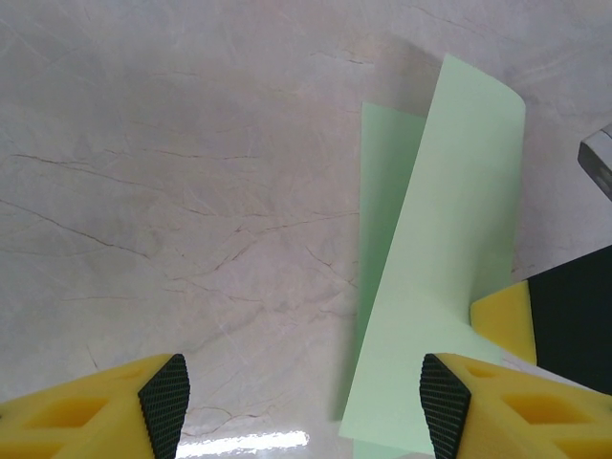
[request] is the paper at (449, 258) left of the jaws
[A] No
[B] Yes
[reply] A
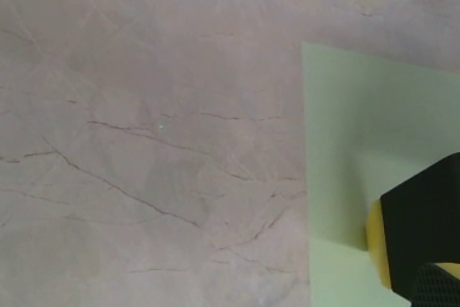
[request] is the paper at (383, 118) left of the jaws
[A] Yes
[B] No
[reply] B
